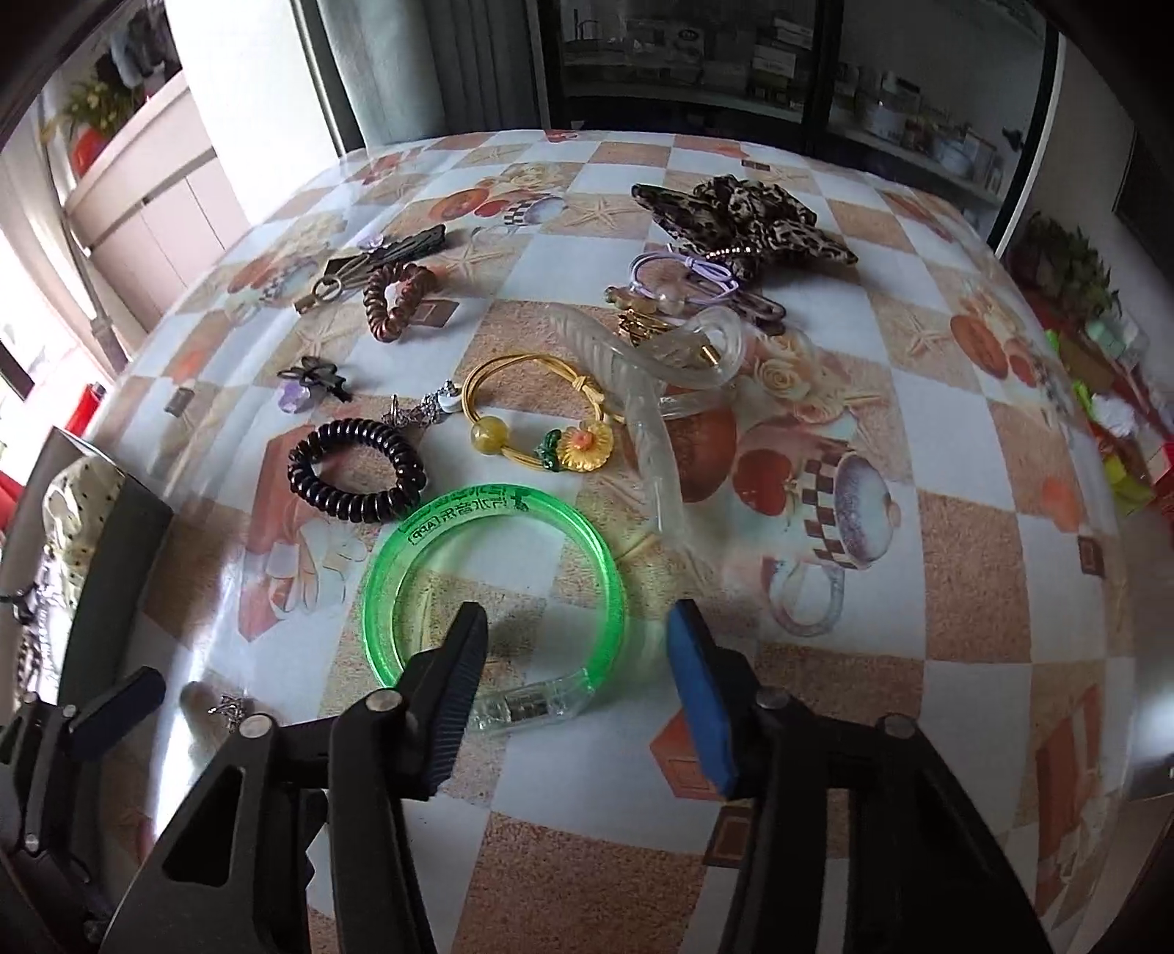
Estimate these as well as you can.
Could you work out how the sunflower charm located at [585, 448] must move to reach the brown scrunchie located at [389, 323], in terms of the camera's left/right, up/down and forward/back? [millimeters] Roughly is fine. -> left by 87 millimeters / up by 64 millimeters / forward by 36 millimeters
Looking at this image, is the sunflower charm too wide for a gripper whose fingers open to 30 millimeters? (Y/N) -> N
